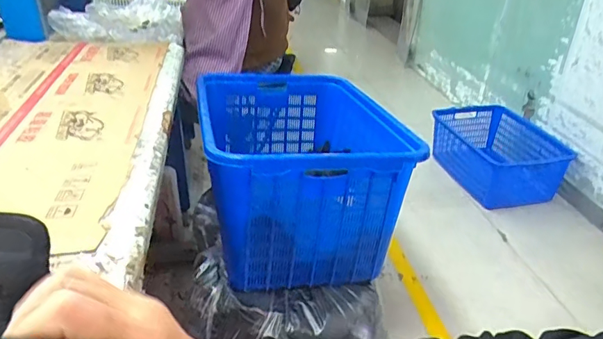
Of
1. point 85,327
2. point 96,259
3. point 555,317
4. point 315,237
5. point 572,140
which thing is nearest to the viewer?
point 85,327

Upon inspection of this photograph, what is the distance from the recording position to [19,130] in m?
0.926

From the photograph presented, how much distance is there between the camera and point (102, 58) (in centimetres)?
134.8

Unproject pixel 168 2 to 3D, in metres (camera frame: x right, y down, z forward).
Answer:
(-0.580, -0.728, 2.079)

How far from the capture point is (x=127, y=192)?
2.516 ft

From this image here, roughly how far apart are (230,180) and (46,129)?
375 millimetres

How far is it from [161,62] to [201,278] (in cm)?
60.6

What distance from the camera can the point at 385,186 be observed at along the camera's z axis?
1111 millimetres

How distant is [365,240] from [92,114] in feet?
2.291

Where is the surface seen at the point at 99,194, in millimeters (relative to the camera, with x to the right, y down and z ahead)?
(-317, 40, 750)

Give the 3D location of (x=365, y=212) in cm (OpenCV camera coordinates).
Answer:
(15.4, 10.4, 115.8)

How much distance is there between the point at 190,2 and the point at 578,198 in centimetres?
184.4

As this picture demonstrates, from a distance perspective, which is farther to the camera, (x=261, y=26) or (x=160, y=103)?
(x=261, y=26)

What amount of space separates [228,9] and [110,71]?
52.5 cm

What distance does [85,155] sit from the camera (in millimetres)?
863

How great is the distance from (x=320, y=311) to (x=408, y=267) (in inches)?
24.09

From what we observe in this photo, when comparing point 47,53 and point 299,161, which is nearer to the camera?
point 299,161

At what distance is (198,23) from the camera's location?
164.7 centimetres

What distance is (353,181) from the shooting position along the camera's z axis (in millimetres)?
1088

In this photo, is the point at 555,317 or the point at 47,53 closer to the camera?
the point at 47,53

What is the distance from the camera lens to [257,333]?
1.113m

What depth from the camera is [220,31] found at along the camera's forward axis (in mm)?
1659

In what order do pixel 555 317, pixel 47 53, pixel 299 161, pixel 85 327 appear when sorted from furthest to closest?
pixel 555 317
pixel 47 53
pixel 299 161
pixel 85 327
